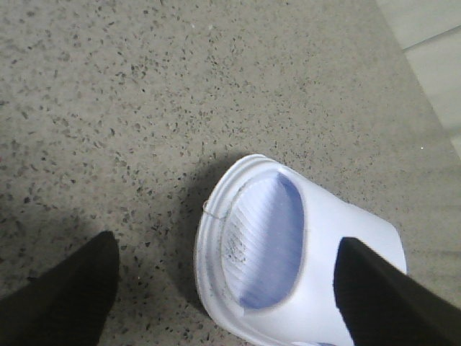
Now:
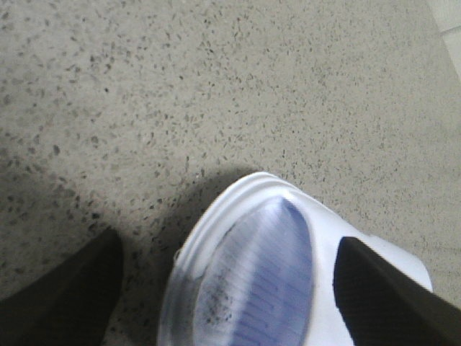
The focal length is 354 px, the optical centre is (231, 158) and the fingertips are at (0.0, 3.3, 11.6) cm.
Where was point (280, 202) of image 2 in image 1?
[276, 177]
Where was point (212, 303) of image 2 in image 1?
[231, 244]
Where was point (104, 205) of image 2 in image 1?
[146, 174]
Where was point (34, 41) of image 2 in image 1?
[94, 54]
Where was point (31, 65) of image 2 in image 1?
[93, 71]
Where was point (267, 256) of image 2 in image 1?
[269, 218]
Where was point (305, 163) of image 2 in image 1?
[293, 153]
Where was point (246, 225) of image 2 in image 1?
[251, 191]
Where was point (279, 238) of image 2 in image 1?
[276, 208]
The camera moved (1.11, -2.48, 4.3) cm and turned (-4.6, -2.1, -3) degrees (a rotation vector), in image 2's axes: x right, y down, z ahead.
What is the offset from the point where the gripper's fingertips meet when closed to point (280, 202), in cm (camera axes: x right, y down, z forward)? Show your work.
In image 1: (276, 177)
Lens distortion: small
With the camera's turn undone = (276, 177) rotated by (4.6, 2.1, 3) degrees = (289, 151)
Parallax in y = 151 − 202 = -51 px
Pixels from centre = 151 − 158 = -7 px
Depth = (focal length × move down − pixels from centre × move ahead) / parallax = (354 × (-2.48) − (-7) × 4.3) / (-51) = (-877.92 − (-30.1)) / (-51) = -847.82 / (-51) = 16.6 cm
Right of the camera = (x − centre x) × depth / focal length = (280 − 231) × 16.6 / 354 = 2.3 cm
Down from the camera = (y − centre y) × depth / focal length = (202 − 158) × 16.6 / 354 = 2.1 cm
Offset = (right, down, depth) − fingertips = (2.3, 2.1, 16.6) − (0.0, 3.3, 11.6) = (2.3, -1.2, 5.0) cm
Is that point where the fingertips would close? no
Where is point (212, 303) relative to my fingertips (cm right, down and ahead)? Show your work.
In image 1: (231, 244)
Lens distortion: small
With the camera's turn undone = (231, 244) rotated by (4.6, 2.1, 3) degrees = (240, 215)
Parallax in y = 215 − 303 = -88 px
Pixels from centre = 215 − 158 = 57 px
Depth = (focal length × move down − pixels from centre × move ahead) / parallax = (354 × (-2.48) − 57 × 4.3) / (-88) = (-877.92 − 245.1) / (-88) = -1123.02 / (-88) = 12.8 cm
Right of the camera = (x − centre x) × depth / focal length = (212 − 231) × 12.8 / 354 = -0.7 cm
Down from the camera = (y − centre y) × depth / focal length = (303 − 158) × 12.8 / 354 = 5.2 cm
Offset = (right, down, depth) − fingertips = (-0.7, 5.2, 12.8) − (0.0, 3.3, 11.6) = (-0.7, 1.9, 1.2) cm
Is that point where the fingertips would close? no
